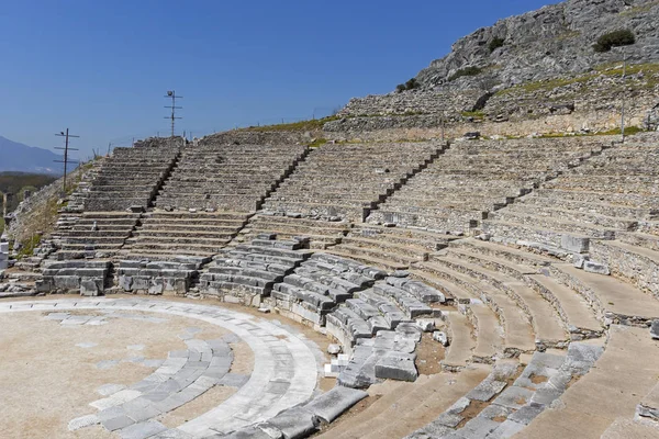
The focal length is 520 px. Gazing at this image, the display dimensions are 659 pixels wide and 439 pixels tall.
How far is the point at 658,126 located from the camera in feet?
59.6

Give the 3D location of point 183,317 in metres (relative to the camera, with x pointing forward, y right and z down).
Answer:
(13.44, -3.74, 2.53)

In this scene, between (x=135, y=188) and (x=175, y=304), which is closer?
(x=175, y=304)

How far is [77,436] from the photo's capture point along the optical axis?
7238 mm

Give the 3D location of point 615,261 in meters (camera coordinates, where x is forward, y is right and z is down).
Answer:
(10.01, 5.48, 0.81)

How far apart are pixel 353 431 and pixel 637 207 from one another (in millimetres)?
10059

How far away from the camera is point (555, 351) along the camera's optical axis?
7113 mm

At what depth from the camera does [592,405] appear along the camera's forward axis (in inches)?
192

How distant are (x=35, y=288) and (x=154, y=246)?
377 centimetres

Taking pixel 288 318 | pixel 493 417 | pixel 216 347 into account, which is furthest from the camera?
pixel 288 318

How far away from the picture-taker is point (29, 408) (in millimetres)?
8102

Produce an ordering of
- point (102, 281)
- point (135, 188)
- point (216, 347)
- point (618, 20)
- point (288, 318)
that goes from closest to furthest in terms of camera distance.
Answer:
point (216, 347), point (288, 318), point (102, 281), point (135, 188), point (618, 20)

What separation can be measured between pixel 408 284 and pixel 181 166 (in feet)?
51.0

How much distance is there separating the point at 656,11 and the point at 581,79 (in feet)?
47.6

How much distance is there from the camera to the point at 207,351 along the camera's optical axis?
1073 centimetres

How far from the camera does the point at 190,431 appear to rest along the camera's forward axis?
733 centimetres

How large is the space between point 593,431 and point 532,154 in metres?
15.4

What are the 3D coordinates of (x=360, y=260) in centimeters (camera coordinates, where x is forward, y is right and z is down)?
(1503, 90, 119)

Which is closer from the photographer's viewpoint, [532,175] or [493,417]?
[493,417]

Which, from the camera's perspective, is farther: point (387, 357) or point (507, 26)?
point (507, 26)

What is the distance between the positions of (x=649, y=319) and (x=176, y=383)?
7.44m

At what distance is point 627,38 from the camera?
1347 inches

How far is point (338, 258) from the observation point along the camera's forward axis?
50.2ft
